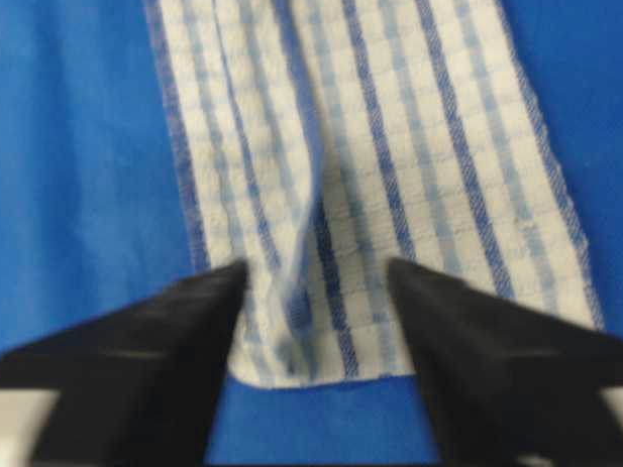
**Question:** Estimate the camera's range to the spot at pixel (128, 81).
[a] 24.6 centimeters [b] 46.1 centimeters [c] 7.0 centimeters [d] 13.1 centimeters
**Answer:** [a] 24.6 centimeters

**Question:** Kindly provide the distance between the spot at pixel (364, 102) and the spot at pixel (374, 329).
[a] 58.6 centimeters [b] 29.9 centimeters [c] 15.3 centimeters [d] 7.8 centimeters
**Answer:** [d] 7.8 centimeters

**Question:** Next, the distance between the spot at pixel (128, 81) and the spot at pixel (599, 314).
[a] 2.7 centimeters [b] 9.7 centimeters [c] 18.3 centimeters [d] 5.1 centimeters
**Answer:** [c] 18.3 centimeters

